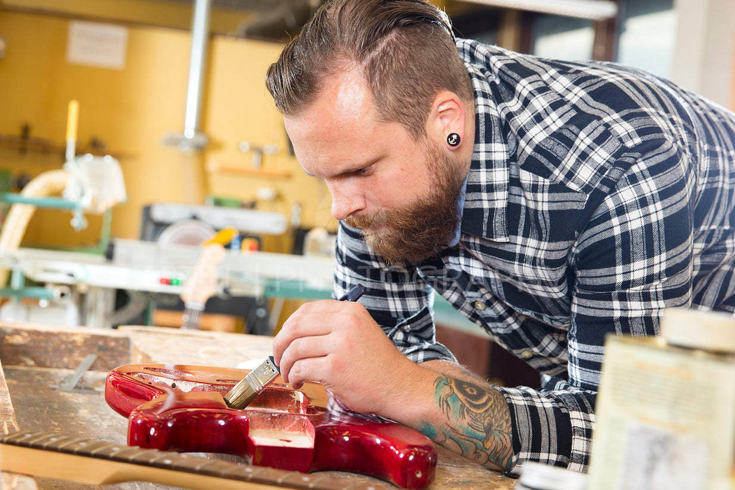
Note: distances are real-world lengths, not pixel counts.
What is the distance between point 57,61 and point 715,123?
488cm

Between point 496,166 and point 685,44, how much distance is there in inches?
144

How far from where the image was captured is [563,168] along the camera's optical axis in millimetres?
915

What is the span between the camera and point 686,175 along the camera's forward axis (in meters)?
0.90

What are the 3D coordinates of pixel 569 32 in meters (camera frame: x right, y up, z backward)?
(1.41, 1.48, -5.47)

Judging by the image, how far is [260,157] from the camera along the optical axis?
5.48 m

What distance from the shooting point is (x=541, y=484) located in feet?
1.46

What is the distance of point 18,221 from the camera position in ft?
10.1

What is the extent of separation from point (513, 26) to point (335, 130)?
5.25 meters

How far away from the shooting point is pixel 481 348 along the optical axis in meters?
3.45

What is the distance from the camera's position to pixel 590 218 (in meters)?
0.91

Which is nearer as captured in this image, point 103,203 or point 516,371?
point 103,203

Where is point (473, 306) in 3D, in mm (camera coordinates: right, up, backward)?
(158, -92, -1171)

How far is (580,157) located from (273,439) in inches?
18.6

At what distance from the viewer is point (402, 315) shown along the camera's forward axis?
1219 mm

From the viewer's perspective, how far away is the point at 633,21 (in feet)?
16.2

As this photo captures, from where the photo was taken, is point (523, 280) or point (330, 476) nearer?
point (330, 476)

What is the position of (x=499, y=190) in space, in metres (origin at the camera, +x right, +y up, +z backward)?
(0.16, 0.07, -0.98)

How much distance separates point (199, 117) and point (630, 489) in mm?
5195

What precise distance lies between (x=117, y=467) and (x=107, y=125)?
507cm

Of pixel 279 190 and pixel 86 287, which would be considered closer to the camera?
pixel 86 287

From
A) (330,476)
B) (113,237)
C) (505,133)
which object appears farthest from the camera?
(113,237)

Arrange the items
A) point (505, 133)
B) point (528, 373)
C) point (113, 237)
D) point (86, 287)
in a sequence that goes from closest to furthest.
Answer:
point (505, 133) < point (86, 287) < point (528, 373) < point (113, 237)
